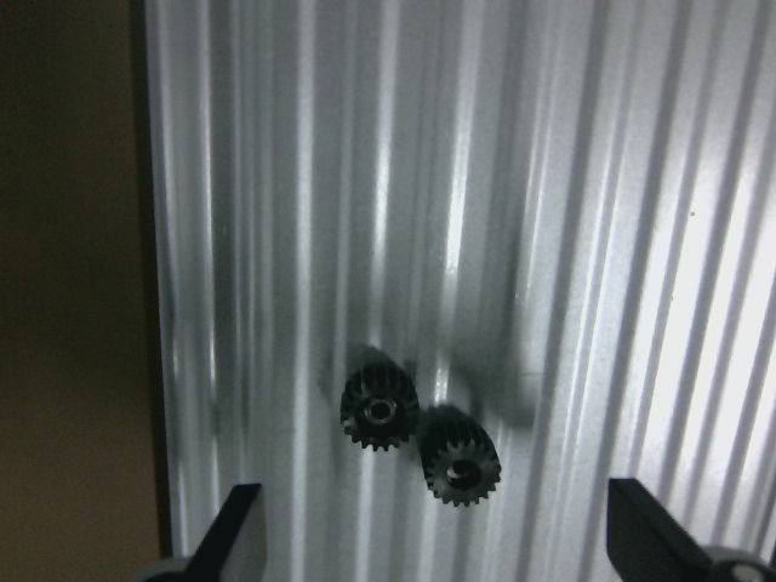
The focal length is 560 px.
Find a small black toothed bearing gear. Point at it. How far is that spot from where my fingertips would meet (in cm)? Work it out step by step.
Where the fingertips would meet: at (431, 494), depth ≈ 16.0 cm
Small black toothed bearing gear: at (378, 409), depth ≈ 15.4 cm
Ahead = object depth - fingertip depth = 15.4 - 16.0 = -0.6 cm
Right of the fingertips ≈ -1.5 cm
Down from the fingertips ≈ -2.5 cm
Distance = sqrt(ahead^2 + right^2 + down^2) = sqrt((-0.6)^2 + (-1.5)^2 + (-2.5)^2) = 3.0 cm
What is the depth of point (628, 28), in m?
0.138
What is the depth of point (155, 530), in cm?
17.4
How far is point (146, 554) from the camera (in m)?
0.176
